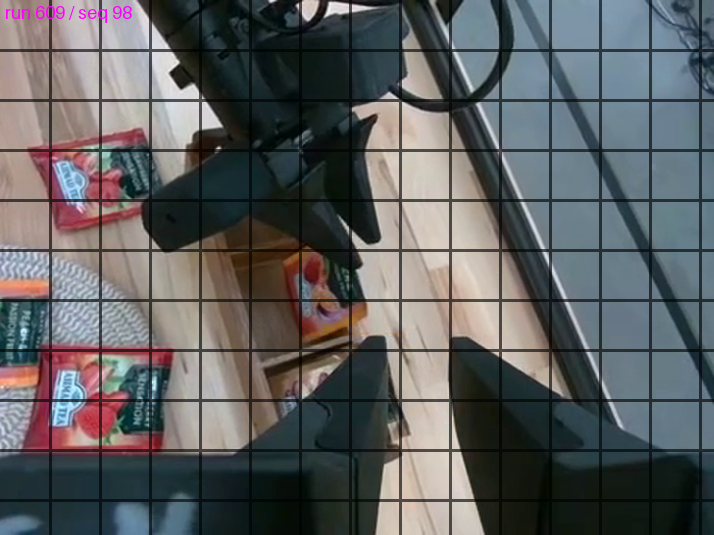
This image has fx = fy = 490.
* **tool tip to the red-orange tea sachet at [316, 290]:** 0.233 m.
